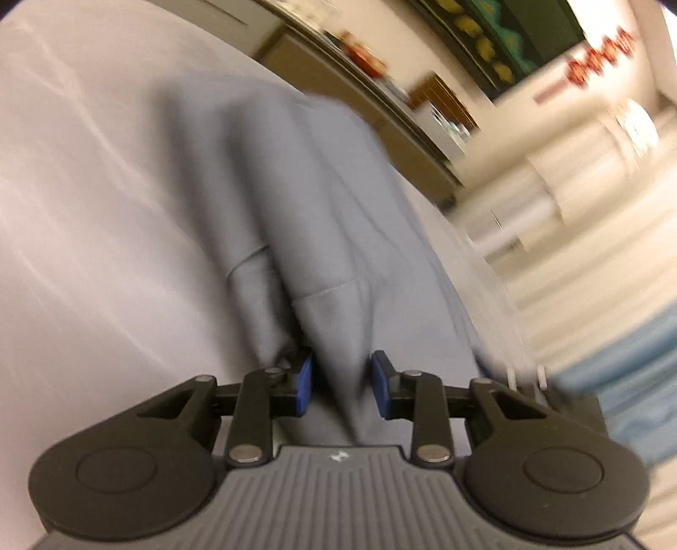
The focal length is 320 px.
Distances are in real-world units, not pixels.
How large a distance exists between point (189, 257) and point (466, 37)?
64.94 inches

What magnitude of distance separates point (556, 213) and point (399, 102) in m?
1.136

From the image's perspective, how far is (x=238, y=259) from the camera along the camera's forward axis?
0.139 meters

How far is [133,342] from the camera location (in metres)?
0.126

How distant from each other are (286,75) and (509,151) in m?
1.447

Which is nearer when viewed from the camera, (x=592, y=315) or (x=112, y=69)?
(x=112, y=69)

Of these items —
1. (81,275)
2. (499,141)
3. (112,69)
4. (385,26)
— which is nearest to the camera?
(81,275)

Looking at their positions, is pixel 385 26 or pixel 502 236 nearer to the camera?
pixel 385 26

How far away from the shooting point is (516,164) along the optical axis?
1.761 m

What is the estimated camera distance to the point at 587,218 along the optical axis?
1.438 meters

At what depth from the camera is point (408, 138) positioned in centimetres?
128.7

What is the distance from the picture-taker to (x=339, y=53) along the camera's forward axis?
1009mm

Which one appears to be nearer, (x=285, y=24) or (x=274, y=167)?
(x=274, y=167)

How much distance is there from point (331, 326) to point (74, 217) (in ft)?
0.490

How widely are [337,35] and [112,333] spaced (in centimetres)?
162.3

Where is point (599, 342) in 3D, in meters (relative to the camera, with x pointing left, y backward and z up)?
(-1.403, -1.275, -0.276)

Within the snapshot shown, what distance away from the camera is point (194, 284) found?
0.165 m

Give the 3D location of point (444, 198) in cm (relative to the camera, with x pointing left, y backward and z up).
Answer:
(-55.4, -155.8, 48.6)

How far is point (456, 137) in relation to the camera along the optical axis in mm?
1318

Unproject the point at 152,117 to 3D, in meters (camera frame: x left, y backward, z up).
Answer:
(0.147, -0.192, 0.137)

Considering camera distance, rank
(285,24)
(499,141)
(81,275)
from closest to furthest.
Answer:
(81,275), (285,24), (499,141)

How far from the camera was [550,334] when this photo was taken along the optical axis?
60.02 inches

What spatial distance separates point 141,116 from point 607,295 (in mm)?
1965
